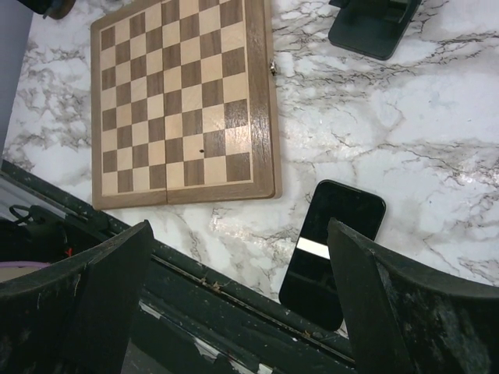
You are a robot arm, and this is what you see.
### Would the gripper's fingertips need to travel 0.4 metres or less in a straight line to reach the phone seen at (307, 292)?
yes

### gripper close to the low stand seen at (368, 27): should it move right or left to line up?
right

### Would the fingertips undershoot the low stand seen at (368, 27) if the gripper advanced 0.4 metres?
no

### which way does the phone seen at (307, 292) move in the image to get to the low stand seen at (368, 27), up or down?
up

